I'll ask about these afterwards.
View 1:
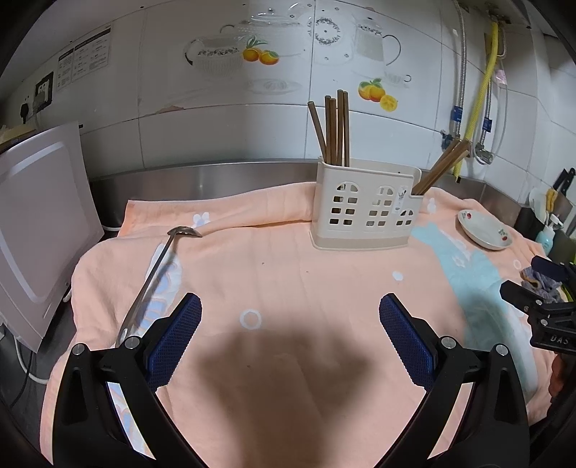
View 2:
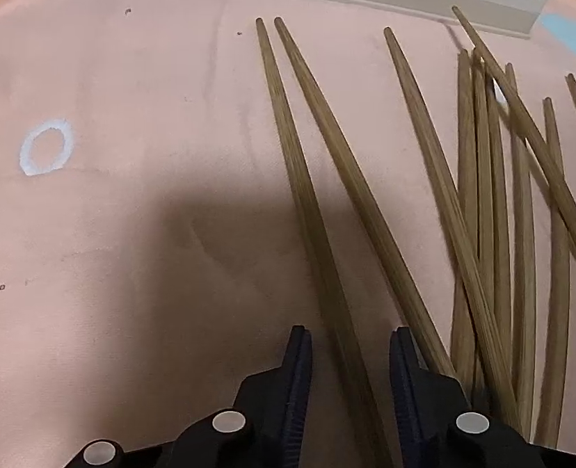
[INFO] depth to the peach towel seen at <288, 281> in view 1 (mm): 298
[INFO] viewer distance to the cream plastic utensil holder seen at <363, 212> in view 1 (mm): 333
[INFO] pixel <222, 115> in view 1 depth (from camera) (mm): 347
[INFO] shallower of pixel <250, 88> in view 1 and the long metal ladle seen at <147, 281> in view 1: long metal ladle seen at <147, 281> in view 1
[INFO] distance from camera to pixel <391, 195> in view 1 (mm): 319
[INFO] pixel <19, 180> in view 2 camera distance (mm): 144
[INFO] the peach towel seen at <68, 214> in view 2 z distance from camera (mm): 139
